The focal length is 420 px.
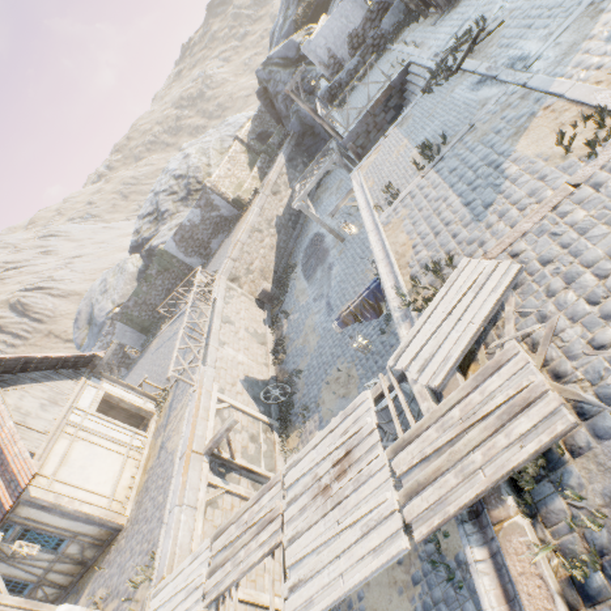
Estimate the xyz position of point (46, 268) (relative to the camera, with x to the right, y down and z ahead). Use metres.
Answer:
(-39.31, -5.57, 68.06)

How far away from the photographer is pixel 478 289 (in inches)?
219

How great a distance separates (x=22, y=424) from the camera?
13507 mm

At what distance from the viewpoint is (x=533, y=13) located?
9283 mm

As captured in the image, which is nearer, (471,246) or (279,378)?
(471,246)

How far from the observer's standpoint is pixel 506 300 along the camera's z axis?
5.18 metres

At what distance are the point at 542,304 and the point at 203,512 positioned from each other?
9260 millimetres

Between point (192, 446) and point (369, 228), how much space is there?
774 centimetres

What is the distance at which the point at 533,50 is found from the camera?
8.32 metres

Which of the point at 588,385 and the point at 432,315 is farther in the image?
the point at 432,315

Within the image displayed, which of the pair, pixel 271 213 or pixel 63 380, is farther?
pixel 271 213

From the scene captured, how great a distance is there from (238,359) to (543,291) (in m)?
14.3

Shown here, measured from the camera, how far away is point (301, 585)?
5146 millimetres

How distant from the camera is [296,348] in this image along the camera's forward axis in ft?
60.3

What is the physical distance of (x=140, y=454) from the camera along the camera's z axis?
1548 cm

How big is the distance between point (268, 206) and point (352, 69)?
376 inches

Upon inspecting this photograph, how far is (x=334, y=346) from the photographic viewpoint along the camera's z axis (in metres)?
15.7

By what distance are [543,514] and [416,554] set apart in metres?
5.52

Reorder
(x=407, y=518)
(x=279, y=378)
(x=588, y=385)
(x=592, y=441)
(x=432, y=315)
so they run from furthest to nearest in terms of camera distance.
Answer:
1. (x=279, y=378)
2. (x=432, y=315)
3. (x=407, y=518)
4. (x=588, y=385)
5. (x=592, y=441)

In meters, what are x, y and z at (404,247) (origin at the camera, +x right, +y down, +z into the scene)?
(2.01, -1.15, 8.22)

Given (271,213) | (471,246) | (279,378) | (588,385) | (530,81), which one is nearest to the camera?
(588,385)

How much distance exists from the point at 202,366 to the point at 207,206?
17.8 metres

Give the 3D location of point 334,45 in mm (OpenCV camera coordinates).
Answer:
(1597, -13663, 22129)
